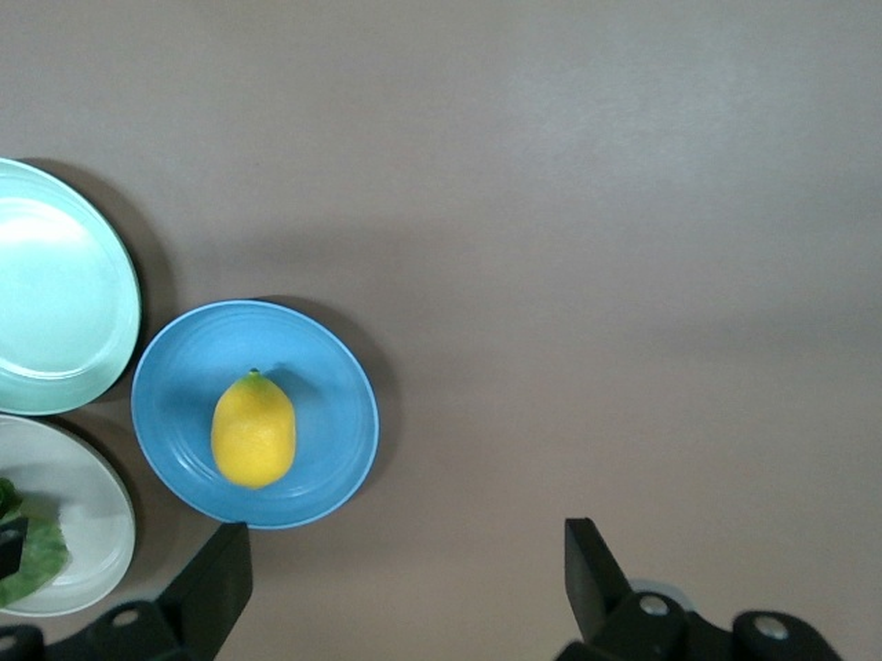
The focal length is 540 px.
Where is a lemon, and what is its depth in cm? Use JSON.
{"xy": [255, 431], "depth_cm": 37.8}
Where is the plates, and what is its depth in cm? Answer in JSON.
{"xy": [324, 475], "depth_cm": 43.8}
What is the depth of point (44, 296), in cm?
40.5
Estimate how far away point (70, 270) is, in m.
0.400
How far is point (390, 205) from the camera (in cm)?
39.7
